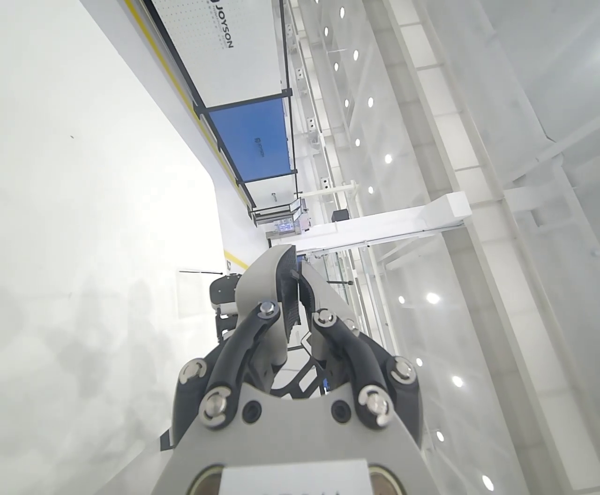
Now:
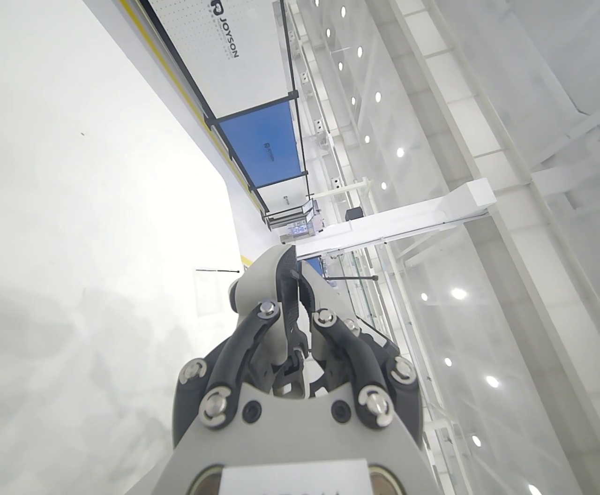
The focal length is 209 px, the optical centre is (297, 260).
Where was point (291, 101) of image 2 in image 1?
[285, 98]
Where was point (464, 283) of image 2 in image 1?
[438, 289]
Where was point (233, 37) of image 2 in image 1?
[229, 26]
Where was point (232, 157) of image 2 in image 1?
[220, 149]
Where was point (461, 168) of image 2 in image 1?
[442, 179]
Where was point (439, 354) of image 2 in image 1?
[411, 354]
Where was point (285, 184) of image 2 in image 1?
[273, 181]
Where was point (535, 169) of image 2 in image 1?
[507, 187]
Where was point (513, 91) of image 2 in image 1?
[495, 110]
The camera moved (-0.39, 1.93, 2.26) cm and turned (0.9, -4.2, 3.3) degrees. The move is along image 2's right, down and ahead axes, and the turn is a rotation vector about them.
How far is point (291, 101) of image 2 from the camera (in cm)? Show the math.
Match in image 1: (285, 98)
Lens distortion: small
Without the rotation = (285, 98) rotated by (-0.9, 4.2, -3.3) degrees = (291, 104)
Parallax in y = 104 - 101 = 3 px, too small to triangulate
Depth by eye ≈ 215.2 cm
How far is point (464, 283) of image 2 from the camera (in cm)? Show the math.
Match in image 1: (438, 289)
Lens distortion: small
Without the rotation = (438, 289) rotated by (-0.9, 4.2, -3.3) degrees = (463, 285)
Parallax in y = 285 - 283 = 2 px, too small to triangulate
Depth by eye ≈ 366.3 cm
